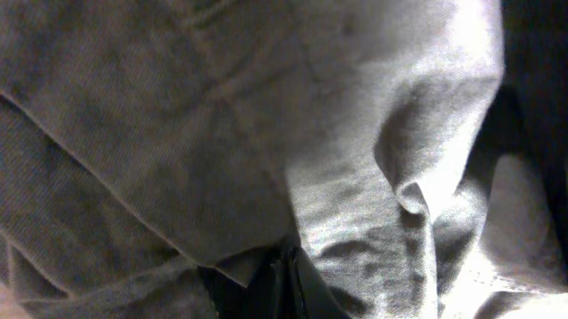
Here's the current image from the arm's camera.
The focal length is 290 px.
**Which is nearer in depth, the surface at (64,151) or the surface at (319,267)? Tell me briefly.**
It looks like the surface at (64,151) is nearer.

**Guess how far the surface at (120,273) is from the lens. In inches, please. Tell me briefly.**
About 3.7 inches.

**The surface at (502,182) is how far from the camera, in inches? Tell me briefly.**
About 4.9 inches from the camera.

**Compute the depth of the surface at (256,57) in camera coordinates. In inches, please. Tell me briefly.**
About 3.5 inches.

**how far is it the surface at (64,151) to the surface at (502,182)
In inches, please. Tell me briefly.**
They're about 6.6 inches apart.

**At what distance from the camera does the surface at (445,94) appear, in inches? Tell me briefly.**
4.1 inches, roughly.

**How far from the surface at (347,234) is the surface at (120,273), in inches? Tell me briefly.**
About 3.2 inches, straight-line.

**what's the real distance the surface at (319,267) to the surface at (445,94)
In inches, please. Tell me briefly.**
I get 3.1 inches.

